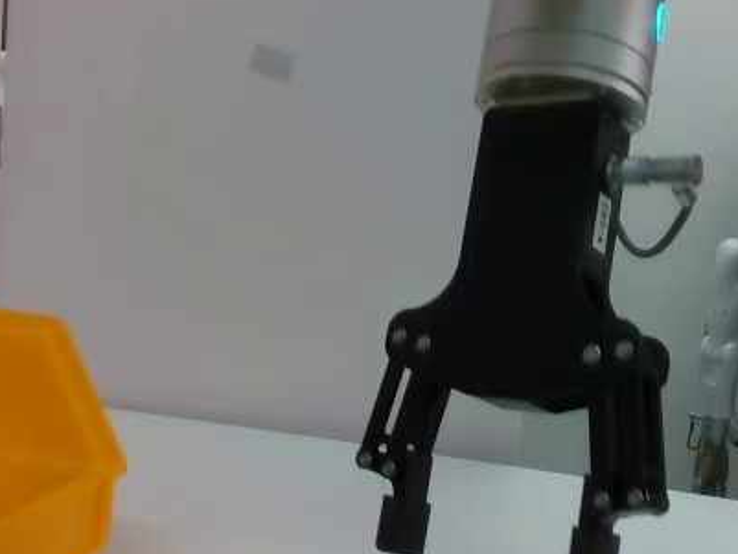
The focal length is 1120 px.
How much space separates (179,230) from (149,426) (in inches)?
5.74

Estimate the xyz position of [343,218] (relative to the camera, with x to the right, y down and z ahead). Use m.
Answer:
(-0.018, -0.042, 0.808)

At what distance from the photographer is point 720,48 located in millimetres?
2439

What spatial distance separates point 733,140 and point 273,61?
185.8cm

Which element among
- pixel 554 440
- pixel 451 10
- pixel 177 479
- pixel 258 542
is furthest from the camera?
pixel 554 440

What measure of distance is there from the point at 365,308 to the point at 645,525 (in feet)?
0.838

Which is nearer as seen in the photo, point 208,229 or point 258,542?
point 258,542

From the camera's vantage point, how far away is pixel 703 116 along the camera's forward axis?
2454 mm

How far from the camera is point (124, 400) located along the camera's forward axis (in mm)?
841

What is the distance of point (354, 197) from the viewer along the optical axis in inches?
31.74

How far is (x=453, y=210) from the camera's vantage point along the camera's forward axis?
31.23 inches

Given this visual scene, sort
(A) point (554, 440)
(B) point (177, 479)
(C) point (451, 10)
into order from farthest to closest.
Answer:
(A) point (554, 440) → (C) point (451, 10) → (B) point (177, 479)

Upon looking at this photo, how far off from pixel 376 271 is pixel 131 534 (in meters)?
0.295

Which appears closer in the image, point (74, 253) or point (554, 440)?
point (74, 253)

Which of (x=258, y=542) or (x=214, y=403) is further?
(x=214, y=403)

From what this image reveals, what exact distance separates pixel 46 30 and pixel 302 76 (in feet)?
0.634

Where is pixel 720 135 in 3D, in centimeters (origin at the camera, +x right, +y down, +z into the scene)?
(77.0, -31.1, 245.4)

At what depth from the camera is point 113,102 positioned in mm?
836

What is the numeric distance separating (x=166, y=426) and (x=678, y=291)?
6.238 feet

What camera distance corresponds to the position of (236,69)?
0.819m

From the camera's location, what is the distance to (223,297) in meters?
0.827

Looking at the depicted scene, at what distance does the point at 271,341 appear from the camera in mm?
821

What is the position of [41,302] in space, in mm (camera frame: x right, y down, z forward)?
(-245, 20, 854)
